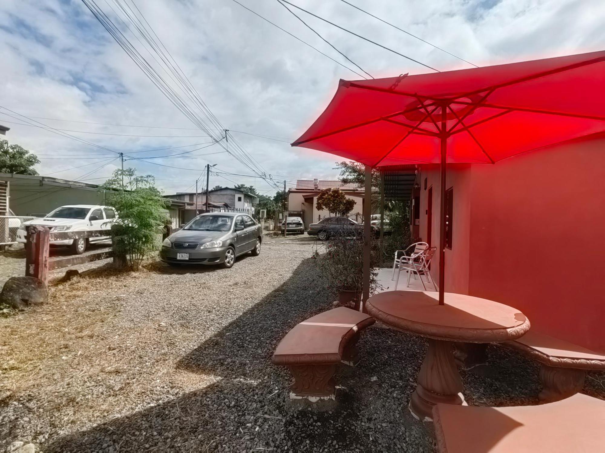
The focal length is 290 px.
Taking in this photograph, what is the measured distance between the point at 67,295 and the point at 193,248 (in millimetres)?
2703

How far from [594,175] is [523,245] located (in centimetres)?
88

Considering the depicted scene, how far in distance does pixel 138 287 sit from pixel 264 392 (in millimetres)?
4404

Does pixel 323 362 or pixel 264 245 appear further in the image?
pixel 264 245

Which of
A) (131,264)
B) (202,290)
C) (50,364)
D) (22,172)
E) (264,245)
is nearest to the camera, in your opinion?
(50,364)

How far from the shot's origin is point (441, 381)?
2129 mm

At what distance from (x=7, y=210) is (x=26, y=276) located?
9.91 metres

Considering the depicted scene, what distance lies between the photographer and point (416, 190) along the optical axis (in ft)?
34.9

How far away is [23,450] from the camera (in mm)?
1835

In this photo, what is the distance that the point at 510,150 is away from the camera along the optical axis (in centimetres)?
274

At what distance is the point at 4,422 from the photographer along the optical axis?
6.82 ft

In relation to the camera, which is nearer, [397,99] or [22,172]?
[397,99]

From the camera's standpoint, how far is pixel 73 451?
1813 millimetres

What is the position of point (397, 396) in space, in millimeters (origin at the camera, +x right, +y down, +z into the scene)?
(759, 1371, 2346)

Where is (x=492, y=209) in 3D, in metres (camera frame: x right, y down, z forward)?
(2.09, -0.19, 3.21)

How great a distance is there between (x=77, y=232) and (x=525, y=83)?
7.39m

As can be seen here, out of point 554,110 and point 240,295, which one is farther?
point 240,295

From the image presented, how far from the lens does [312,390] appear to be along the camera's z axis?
224 cm

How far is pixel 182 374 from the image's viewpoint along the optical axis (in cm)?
273

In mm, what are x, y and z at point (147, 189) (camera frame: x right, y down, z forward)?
(-3549, -843, 6703)

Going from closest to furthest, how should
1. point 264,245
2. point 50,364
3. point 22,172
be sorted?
point 50,364 < point 264,245 < point 22,172

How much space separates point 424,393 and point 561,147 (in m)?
2.77

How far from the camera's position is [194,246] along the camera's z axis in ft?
23.8
